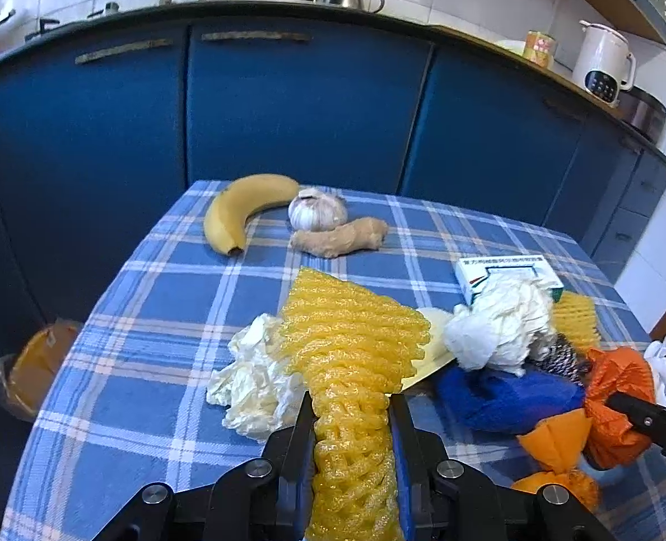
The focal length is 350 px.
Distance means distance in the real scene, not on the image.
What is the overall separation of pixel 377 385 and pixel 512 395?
0.097 meters

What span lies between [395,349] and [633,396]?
0.545 ft

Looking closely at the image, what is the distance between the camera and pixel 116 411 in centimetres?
15.6

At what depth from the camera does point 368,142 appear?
0.565 m

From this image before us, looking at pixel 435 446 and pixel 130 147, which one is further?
pixel 130 147

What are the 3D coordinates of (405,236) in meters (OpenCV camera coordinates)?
(0.073, -0.035, 0.344)

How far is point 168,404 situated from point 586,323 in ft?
1.077

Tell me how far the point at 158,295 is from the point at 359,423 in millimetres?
205

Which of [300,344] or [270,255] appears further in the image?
[270,255]

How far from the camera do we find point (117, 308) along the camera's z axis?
22.0 centimetres

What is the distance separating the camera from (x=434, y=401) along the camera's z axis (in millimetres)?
190

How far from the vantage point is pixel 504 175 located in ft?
2.220

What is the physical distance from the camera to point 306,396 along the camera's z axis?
0.336 ft

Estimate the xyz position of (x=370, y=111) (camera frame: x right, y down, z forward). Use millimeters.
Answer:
(58, -267, 529)

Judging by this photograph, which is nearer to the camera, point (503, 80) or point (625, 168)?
point (503, 80)

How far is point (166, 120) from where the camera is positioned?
0.443 m

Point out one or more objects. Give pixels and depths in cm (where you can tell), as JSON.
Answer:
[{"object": "tabletop", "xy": [142, 322], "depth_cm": 21.3}, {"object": "yellow foam net", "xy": [352, 378]}]

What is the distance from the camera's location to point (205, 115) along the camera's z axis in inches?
18.17
